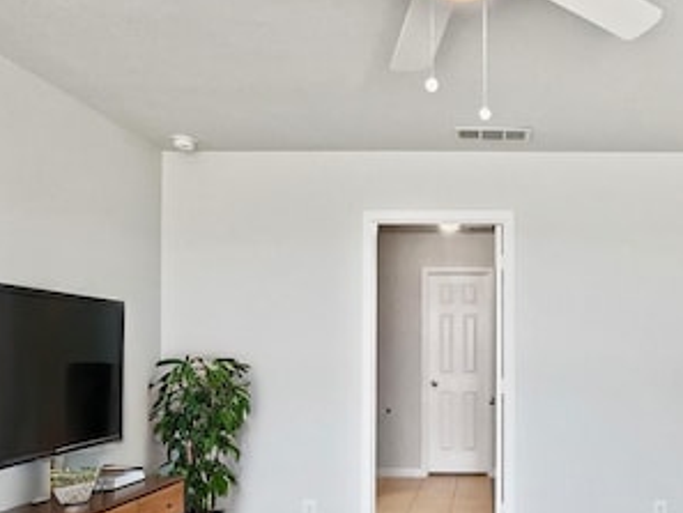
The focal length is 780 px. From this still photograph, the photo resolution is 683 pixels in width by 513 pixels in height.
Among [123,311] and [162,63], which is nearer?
[162,63]

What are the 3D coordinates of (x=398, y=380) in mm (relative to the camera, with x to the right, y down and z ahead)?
(611, 1294, 8063)

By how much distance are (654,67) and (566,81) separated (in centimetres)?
39

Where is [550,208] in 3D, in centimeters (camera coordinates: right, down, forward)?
(127, -30, 463)

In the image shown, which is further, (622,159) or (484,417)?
(484,417)

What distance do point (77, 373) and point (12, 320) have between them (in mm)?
532

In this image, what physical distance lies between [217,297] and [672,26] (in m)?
3.15

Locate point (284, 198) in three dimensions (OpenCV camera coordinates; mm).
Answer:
(-322, -340, 4963)

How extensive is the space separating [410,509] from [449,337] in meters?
2.15

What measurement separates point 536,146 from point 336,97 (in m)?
1.31

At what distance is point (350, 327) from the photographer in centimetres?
482

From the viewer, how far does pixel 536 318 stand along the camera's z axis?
4589 mm

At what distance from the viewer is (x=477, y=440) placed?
308 inches

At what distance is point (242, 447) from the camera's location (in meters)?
4.88

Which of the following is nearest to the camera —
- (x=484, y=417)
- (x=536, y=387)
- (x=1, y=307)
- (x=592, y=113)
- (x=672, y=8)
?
(x=672, y=8)

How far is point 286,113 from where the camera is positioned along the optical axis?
4191mm

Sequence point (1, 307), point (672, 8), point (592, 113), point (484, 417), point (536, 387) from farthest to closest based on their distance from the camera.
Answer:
point (484, 417) > point (536, 387) > point (592, 113) > point (1, 307) > point (672, 8)

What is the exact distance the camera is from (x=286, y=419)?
485 cm

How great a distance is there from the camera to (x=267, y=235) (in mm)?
4966

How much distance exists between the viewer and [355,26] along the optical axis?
2995mm

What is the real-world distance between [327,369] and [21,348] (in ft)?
6.26

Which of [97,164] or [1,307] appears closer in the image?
[1,307]

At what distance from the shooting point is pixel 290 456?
4817 millimetres
